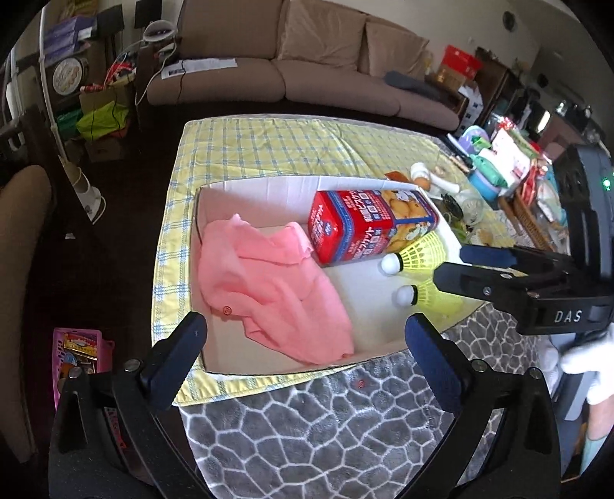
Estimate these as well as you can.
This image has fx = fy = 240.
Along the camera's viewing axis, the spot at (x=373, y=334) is 24.6 centimeters out.
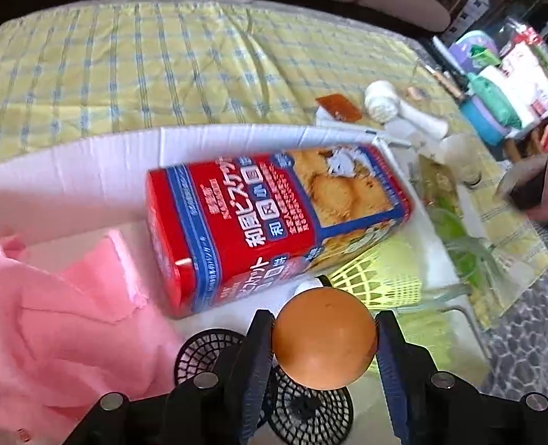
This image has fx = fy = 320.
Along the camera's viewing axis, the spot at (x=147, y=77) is 27.9 centimeters out.
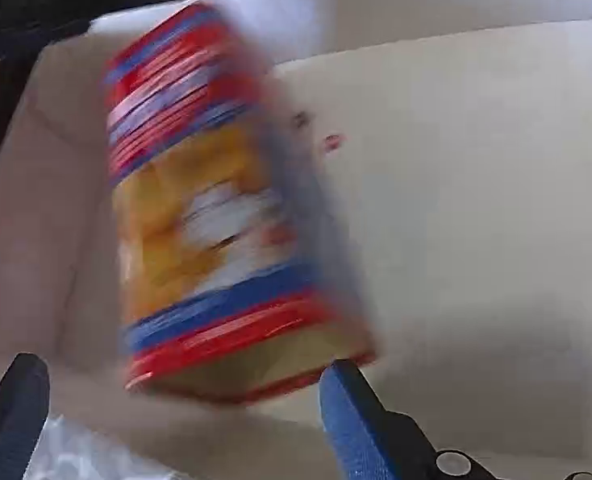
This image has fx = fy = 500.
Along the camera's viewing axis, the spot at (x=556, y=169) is 17.9 centimeters out.
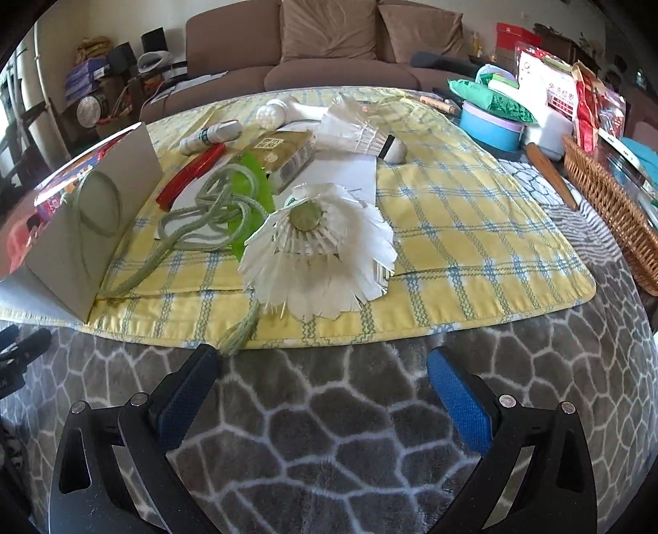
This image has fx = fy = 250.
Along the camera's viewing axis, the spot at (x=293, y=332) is 12.1 centimeters out.
